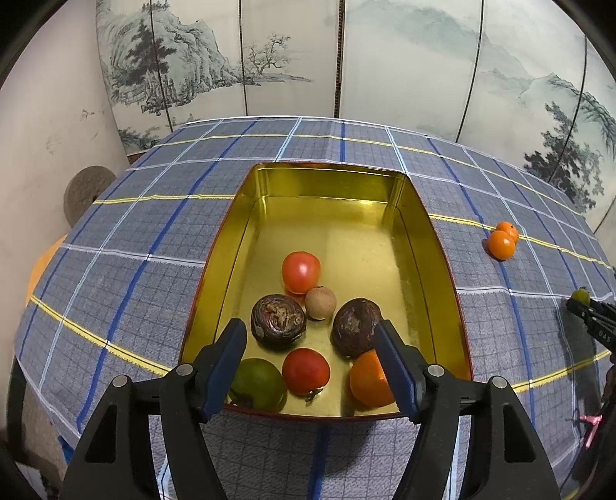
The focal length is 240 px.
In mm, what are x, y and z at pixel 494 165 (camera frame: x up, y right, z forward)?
(234, 463, 418)

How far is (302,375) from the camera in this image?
0.130 m

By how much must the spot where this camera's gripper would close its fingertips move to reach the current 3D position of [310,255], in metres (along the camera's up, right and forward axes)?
(0.039, 0.001, 0.058)

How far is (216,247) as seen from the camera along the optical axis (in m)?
0.169

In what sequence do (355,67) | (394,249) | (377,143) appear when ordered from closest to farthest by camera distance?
1. (394,249)
2. (377,143)
3. (355,67)

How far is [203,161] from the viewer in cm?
35.5

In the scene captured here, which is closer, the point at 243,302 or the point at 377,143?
the point at 243,302

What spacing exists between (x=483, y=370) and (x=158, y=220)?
1.292 feet

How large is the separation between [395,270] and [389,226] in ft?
0.199

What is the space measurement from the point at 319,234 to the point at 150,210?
0.239 metres

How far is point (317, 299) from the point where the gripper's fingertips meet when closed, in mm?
39

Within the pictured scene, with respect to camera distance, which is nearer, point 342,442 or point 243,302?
point 342,442

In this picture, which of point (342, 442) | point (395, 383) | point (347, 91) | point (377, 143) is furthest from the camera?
point (347, 91)

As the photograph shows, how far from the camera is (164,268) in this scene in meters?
0.212

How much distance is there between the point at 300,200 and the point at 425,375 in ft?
0.782

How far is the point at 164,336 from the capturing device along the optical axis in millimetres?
167

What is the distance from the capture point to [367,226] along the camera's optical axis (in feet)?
0.822

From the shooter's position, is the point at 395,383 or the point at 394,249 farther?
the point at 394,249

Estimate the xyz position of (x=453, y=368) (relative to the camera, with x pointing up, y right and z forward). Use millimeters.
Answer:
(-74, 98, 126)

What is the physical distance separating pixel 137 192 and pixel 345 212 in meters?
0.333

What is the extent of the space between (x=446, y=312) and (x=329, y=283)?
0.331ft

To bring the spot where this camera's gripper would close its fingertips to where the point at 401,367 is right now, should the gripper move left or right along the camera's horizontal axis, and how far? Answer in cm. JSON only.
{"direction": "right", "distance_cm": 3.5}

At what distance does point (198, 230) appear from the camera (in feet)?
0.808

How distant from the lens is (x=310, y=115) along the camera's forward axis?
825 millimetres

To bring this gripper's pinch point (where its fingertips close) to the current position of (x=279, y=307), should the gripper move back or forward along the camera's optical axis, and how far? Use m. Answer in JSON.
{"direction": "forward", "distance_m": 0.028}

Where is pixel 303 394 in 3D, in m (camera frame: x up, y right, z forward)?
(-0.084, -0.004, 0.132)

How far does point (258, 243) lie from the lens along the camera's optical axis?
231mm
